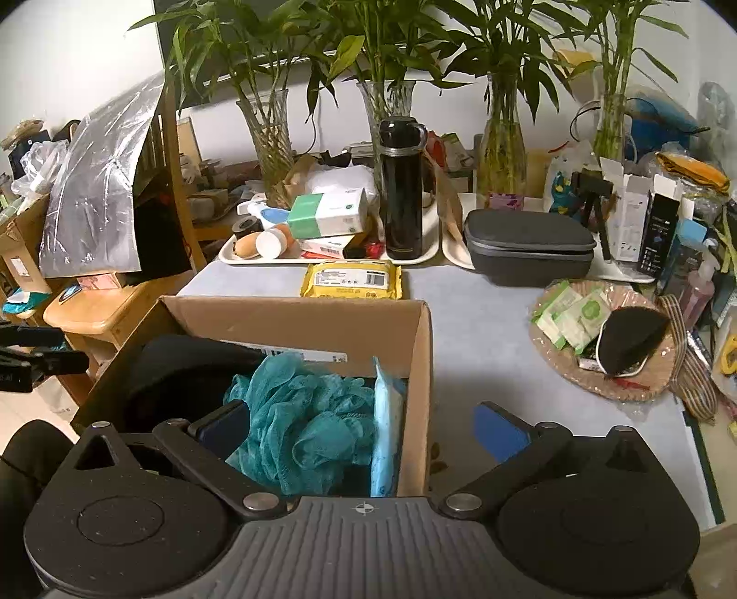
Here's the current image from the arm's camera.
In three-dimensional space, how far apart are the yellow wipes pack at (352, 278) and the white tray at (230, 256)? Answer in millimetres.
Roughly 309 mm
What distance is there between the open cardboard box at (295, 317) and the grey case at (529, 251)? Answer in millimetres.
Roughly 355 mm
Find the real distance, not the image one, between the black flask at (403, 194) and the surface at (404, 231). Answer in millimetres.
Roughly 66 mm
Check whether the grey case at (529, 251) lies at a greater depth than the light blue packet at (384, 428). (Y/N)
Y
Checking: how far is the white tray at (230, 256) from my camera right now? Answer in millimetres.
Roughly 661 mm
